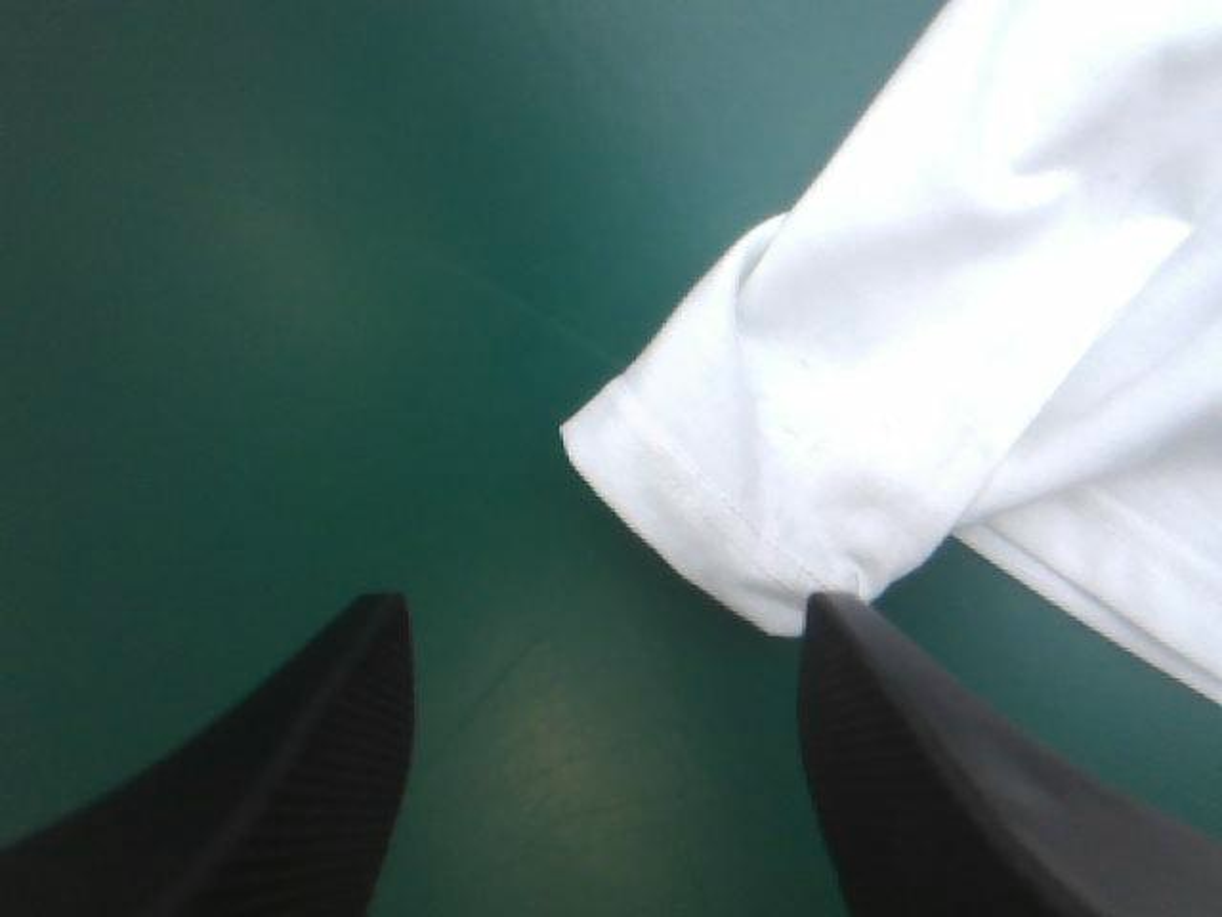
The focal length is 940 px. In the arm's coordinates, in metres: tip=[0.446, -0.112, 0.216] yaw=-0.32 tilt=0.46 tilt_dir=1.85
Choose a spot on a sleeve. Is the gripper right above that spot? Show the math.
Sleeve: pixel (825, 405)
Spot straight below the gripper: (738, 544)
Error right in the image ≈ 0.022 m
Error up in the image ≈ 0.033 m
Image right, in the arm's axes = (cos(yaw), sin(yaw)) = (cos(-0.32), sin(-0.32)) = (0.949, -0.315)
Image up, in the arm's axes = (-sin(yaw), cos(yaw)) = (0.315, 0.949)
Move = error right × image right + error up × image up = 0.022 × (0.949, -0.315) + 0.033 × (0.315, 0.949) = (0.031, 0.024) m
New position = tip + move = (0.446, -0.112) + (0.031, 0.024) = (0.477, -0.088) m
Length of the move = √(0.031² + 0.024²) = 0.039 m
Lined up (within 0.02 m)? 0.039 ≥ 0.02, so no
